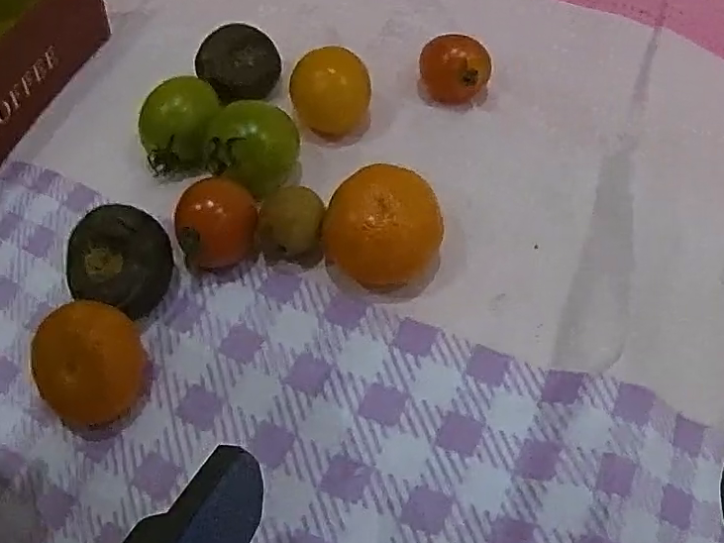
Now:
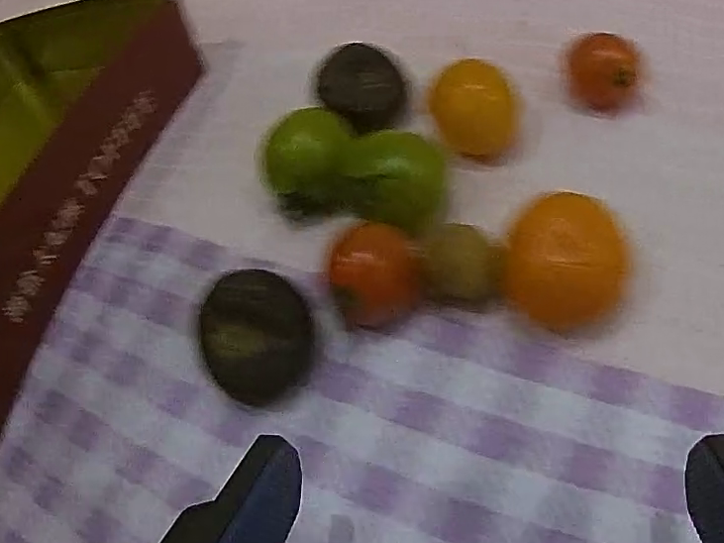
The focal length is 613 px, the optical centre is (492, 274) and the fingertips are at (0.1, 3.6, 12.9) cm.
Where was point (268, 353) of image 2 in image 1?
[123, 275]
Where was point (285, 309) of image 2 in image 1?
[140, 242]
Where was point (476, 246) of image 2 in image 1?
[312, 206]
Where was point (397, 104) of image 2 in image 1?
[268, 81]
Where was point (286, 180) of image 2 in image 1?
[158, 137]
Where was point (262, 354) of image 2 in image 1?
[118, 275]
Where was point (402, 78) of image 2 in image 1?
[278, 60]
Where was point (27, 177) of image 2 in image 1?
out of view
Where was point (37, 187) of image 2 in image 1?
out of view
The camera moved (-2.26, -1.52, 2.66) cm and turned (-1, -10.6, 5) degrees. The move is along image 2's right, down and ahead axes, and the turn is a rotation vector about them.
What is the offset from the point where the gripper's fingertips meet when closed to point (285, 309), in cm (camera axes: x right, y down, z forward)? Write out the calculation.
Match in image 1: (140, 242)
Lens distortion: significant, but it mostly cancels in the depth
With the camera's turn undone = (140, 242) rotated by (1, 10.6, -5) degrees = (276, 258)
Parallax in y = 258 − 309 = -51 px
Pixels from centre = 258 − 274 = -16 px
Depth = (focal length × move down − pixels from centre × move ahead) ÷ parallax = (613 × (-1.52) − (-16) × 2.66) ÷ (-51) = (-931.76 − (-42.56)) ÷ (-51) = -889.2 ÷ (-51) = 17.4 cm
Right of the camera ≈ -6.1 cm
Down from the camera ≈ 1.1 cm
From the fingertips = (right, down, depth) − fingertips = (-6.1, 1.1, 17.4) − (0.1, 3.6, 12.9) = (-6.2, -2.5, 4.5) cm
Between the fingers? no
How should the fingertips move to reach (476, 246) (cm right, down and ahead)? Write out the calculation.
Match in image 1: (312, 206)
Lens distortion: too large to triangulate
Estimated depth ≈ 18.9 cm
Right of the camera = (x − centre x) × depth ÷ focal length = (476 − 492) × 18.9 ÷ 613 = -0.5 cm
Down from the camera = (y − centre y) × depth ÷ focal length = (246 − 274) × 18.9 ÷ 613 = -0.9 cm
From the fingertips = (right, down, depth) − fingertips = (-0.5, -0.9, 18.9) − (0.1, 3.6, 12.9) = (-0.6, -4.5, 6.0) cm
Between the fingers? no
